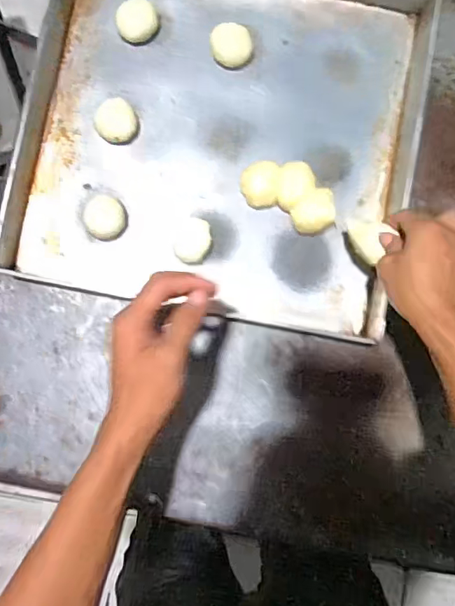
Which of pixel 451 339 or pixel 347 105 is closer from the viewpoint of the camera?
pixel 451 339

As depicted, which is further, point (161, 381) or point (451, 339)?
point (451, 339)

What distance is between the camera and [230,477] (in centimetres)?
63.0

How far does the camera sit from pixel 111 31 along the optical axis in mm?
634

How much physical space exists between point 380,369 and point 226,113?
0.383 metres

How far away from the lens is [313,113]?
2.106ft

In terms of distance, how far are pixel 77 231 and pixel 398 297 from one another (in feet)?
1.262

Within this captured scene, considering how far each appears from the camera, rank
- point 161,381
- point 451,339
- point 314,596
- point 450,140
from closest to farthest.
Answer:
point 161,381 < point 451,339 < point 314,596 < point 450,140

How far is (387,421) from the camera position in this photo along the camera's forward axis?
0.641 metres

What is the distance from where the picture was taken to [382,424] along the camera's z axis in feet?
2.107

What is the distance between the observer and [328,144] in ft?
2.107

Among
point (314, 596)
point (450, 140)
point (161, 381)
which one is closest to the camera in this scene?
point (161, 381)

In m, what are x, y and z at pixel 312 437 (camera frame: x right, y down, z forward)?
(0.108, 0.172, 0.646)

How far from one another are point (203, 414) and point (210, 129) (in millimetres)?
363

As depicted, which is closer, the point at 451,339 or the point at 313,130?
the point at 451,339

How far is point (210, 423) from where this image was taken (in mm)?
627

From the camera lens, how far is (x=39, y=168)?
0.628 meters

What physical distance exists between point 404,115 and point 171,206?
1.079 ft

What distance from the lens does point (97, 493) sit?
1.200 feet

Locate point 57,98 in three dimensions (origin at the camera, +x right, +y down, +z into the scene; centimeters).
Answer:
(-21.6, -26.0, 63.1)

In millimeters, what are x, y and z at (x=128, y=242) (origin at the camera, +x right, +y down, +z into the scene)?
(-124, -76, 627)

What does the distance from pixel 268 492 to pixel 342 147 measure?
1.476 ft

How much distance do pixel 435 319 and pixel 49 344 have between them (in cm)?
44.4
